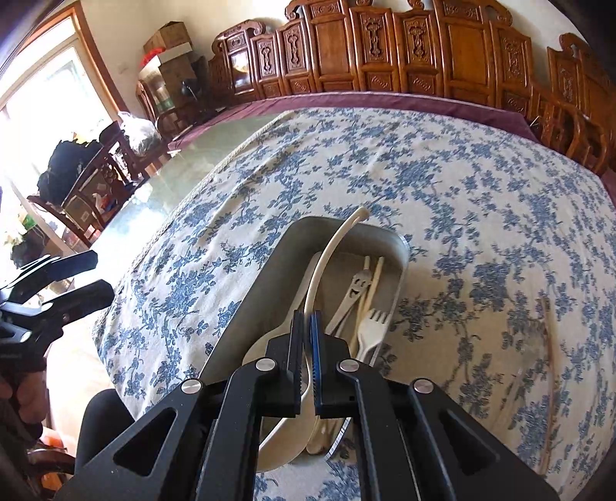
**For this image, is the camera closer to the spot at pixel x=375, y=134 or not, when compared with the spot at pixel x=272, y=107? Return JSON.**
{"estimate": true}

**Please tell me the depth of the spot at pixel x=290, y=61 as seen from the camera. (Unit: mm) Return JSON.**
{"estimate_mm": 1045}

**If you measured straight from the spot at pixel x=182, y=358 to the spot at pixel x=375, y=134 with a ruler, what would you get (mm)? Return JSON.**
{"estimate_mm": 510}

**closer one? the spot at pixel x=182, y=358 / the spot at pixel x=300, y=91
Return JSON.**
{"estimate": "spot at pixel x=182, y=358"}

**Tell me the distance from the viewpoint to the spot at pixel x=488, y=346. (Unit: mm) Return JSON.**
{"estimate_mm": 165}

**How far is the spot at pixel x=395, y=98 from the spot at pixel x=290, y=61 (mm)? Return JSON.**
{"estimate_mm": 712}

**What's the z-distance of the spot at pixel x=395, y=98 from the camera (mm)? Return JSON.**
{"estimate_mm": 827}

